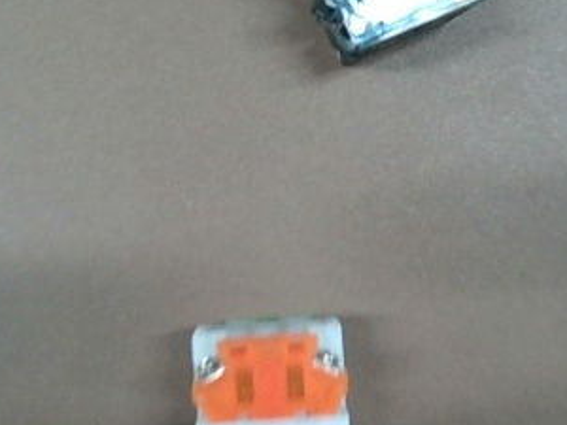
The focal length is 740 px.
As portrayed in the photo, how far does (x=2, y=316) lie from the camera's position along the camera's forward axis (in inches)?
7.65

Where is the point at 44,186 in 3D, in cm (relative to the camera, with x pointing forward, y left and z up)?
(19.4, 6.3, 0.7)

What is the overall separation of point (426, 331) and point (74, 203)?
100mm

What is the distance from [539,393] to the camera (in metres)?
0.198

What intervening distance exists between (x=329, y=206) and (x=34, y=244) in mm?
79

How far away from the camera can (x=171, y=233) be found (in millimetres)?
195

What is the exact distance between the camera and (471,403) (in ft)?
0.648

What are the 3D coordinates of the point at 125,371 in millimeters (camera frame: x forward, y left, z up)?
(195, 43, -43)

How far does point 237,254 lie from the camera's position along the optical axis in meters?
0.196

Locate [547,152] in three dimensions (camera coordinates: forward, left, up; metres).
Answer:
(0.197, -0.071, 0.016)

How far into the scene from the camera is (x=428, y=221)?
197 mm

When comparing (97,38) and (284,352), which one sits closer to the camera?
(284,352)

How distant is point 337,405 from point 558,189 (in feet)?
0.279

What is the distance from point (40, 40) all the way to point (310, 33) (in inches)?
2.76

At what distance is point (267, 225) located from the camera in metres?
0.196

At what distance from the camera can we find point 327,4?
17.3 cm

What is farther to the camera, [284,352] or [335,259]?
[335,259]

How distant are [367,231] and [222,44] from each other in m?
0.062

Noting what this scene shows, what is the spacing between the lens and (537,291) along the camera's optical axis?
0.648 ft

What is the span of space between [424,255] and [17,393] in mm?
116
